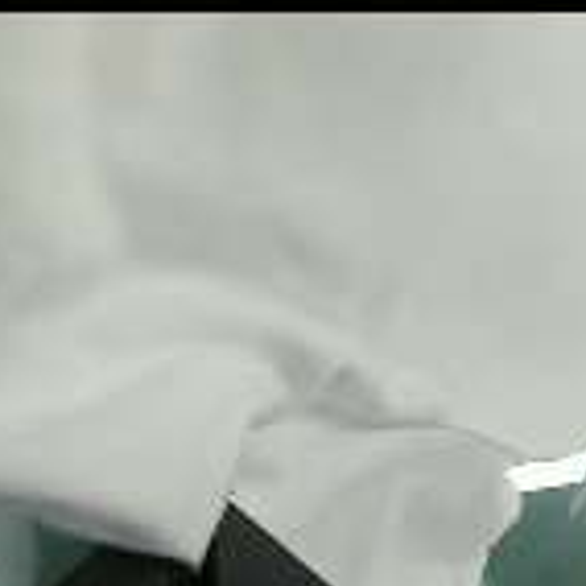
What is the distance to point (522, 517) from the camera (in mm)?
349

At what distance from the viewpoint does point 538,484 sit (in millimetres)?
349

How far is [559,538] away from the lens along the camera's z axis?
0.380 metres

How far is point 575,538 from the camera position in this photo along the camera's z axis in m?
0.391
